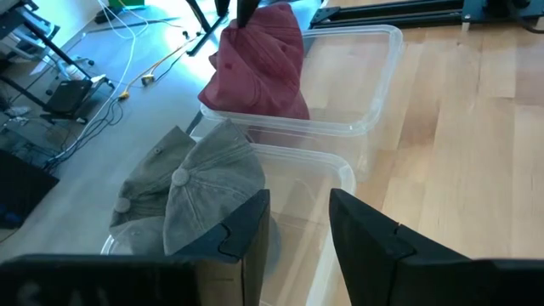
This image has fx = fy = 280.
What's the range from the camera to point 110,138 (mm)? Maybe 2295mm.
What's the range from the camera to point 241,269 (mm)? Maybe 58mm.
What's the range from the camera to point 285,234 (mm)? Maybe 409mm.
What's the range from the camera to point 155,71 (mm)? Maybe 2682mm.
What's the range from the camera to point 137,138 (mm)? Maybe 2154mm.
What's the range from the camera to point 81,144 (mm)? Maybe 2407mm.
